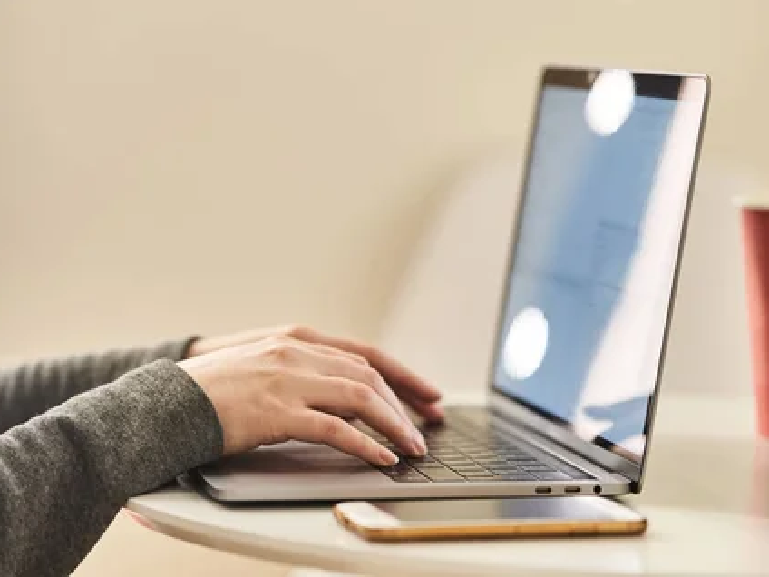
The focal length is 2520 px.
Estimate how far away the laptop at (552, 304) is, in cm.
134.5
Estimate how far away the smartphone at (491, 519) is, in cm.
116.5
